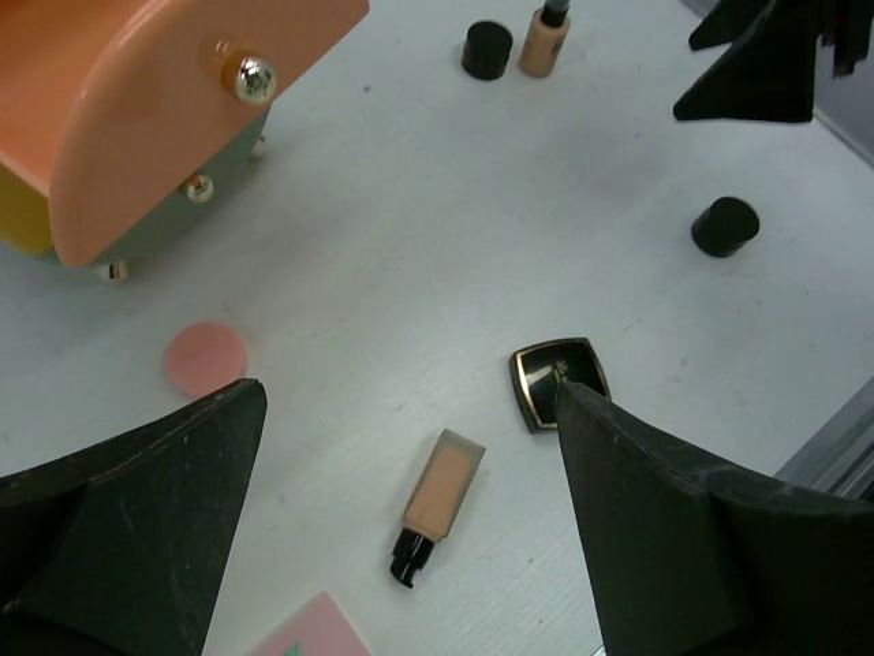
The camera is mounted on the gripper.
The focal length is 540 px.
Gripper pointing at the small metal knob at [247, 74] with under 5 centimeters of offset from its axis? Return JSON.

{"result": false}

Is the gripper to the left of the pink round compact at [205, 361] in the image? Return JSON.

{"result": false}

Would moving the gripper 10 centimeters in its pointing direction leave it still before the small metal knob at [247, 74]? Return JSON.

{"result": true}

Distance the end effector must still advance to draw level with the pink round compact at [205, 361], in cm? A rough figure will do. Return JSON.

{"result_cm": 14}

